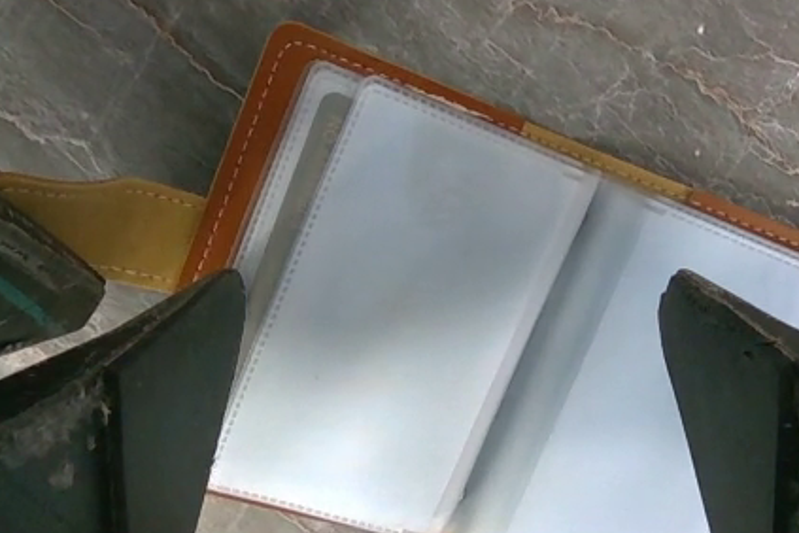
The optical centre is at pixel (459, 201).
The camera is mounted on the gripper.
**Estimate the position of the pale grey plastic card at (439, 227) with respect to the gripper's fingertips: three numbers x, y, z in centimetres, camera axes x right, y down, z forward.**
[-0.2, -1.2, 1.1]

